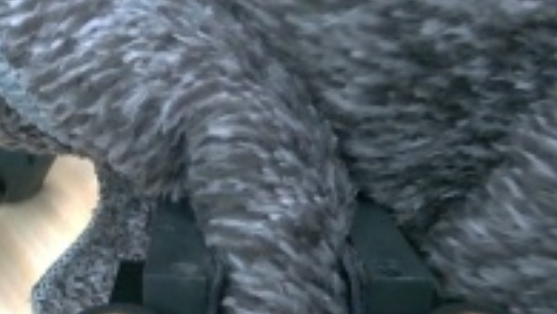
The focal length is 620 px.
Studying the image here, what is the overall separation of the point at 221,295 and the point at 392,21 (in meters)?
0.049

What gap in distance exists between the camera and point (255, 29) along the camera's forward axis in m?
0.104

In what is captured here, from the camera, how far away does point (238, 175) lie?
0.089 meters

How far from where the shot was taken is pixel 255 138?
9.1 cm

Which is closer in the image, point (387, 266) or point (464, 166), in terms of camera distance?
point (387, 266)

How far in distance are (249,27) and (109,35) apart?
0.024 meters

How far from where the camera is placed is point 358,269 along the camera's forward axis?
3.36 inches

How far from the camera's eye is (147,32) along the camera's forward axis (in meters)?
0.094

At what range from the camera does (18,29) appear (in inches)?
3.61

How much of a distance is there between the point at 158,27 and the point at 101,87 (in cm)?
1.3

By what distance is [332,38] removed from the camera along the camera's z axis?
101 millimetres

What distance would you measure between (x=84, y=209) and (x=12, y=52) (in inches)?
4.45

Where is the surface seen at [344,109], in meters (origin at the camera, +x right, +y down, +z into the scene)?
(0.011, -0.008, 0.106)

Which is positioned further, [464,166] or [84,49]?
[464,166]

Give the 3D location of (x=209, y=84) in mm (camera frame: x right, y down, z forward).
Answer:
(-11, -11, 94)

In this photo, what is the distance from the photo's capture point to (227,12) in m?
0.103

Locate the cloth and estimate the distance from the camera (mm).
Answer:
(289,61), 105 mm
